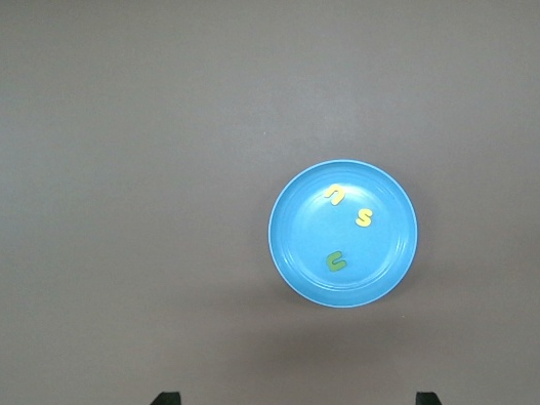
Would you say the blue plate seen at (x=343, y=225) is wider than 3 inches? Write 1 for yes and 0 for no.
1
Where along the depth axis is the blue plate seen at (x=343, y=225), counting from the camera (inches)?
~21.4 inches.
